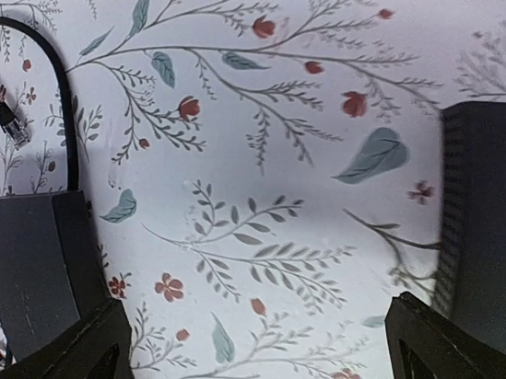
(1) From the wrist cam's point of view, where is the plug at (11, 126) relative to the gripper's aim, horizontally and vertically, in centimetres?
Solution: left: 16.6 cm, then up: 3.4 cm
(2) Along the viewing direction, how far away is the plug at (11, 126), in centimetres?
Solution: about 16.9 cm
